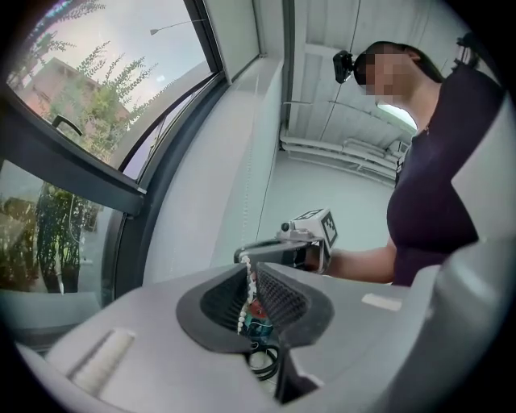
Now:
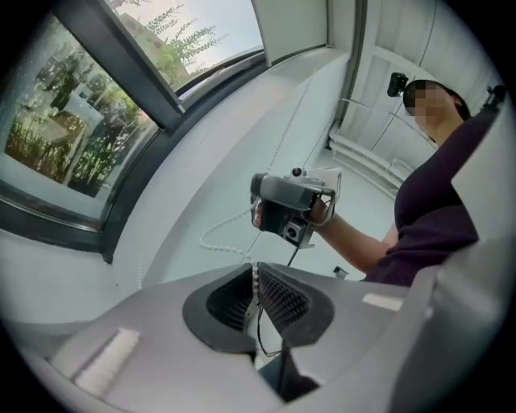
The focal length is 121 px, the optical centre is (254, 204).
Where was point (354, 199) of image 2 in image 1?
[320, 188]
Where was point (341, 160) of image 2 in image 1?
[296, 157]
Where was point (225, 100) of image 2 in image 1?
[182, 162]
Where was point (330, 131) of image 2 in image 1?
[280, 135]
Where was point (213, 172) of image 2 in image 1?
[211, 259]
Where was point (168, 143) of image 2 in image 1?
[144, 233]
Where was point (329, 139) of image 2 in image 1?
[280, 142]
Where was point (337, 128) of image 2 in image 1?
[285, 130]
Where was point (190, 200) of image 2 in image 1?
hidden
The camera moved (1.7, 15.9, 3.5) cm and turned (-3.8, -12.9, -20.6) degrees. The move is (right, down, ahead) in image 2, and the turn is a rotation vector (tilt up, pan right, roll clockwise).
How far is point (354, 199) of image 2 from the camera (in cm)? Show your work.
Match in image 1: (320, 188)
Lens distortion: too large to triangulate
Depth by eye ≈ 155.1 cm
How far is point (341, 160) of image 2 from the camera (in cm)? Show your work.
Match in image 1: (296, 157)
Lens distortion: too large to triangulate
Depth by eye ≈ 170.5 cm
